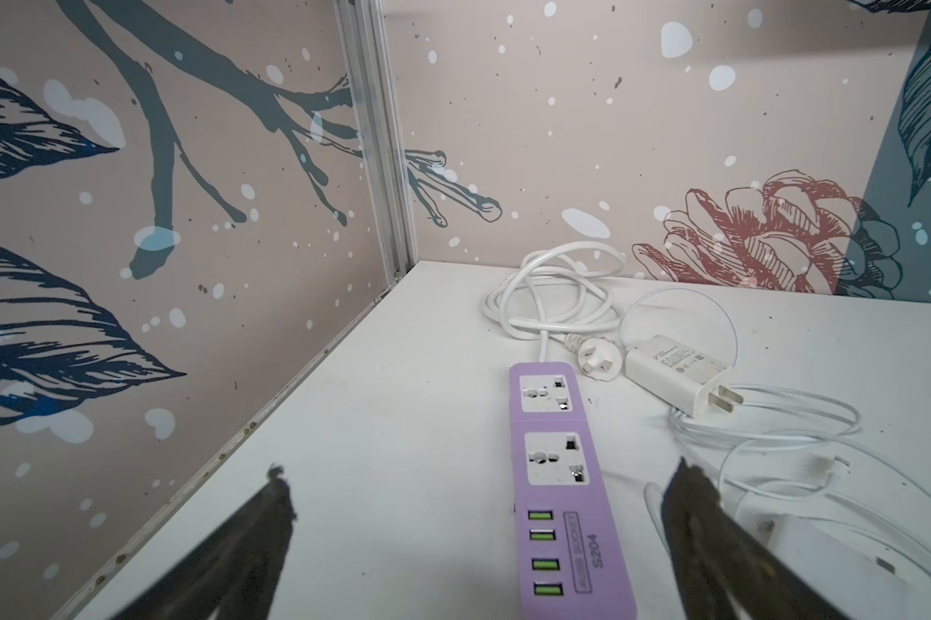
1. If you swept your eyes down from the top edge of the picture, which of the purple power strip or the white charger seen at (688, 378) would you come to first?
the white charger
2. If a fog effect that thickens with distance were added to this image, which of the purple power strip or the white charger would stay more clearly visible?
the purple power strip
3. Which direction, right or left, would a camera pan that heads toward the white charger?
right
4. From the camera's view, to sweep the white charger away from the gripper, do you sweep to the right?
yes
